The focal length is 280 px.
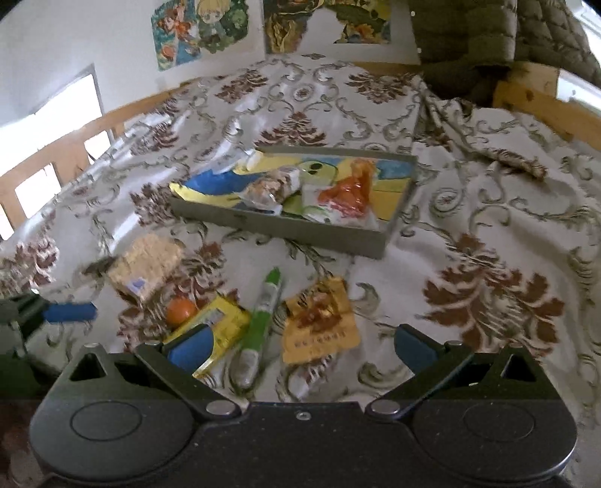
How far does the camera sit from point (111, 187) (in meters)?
0.44

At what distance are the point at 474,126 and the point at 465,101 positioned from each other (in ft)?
0.49

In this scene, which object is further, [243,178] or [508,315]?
[243,178]

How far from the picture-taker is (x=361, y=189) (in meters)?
0.35

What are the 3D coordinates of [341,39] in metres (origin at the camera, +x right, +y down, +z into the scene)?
(0.153, -0.912, 0.897)

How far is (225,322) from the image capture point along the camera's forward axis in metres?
0.26

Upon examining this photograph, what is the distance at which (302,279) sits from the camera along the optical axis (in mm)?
306

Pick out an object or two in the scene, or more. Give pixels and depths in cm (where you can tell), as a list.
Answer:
- satin bedspread (469, 210): 31.0 cm
- window (63, 123)

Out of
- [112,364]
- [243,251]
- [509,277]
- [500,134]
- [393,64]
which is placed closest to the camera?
[112,364]

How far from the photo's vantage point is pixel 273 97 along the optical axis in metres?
0.67

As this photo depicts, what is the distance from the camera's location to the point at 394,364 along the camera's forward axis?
0.654 feet

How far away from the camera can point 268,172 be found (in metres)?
0.53

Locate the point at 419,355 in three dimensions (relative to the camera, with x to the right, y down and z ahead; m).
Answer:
(0.045, 0.038, 0.099)

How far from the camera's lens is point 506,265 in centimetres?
25.4

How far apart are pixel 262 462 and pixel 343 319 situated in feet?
0.63

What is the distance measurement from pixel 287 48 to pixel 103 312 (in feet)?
3.91

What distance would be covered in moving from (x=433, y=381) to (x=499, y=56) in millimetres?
725

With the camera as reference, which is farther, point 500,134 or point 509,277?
point 500,134
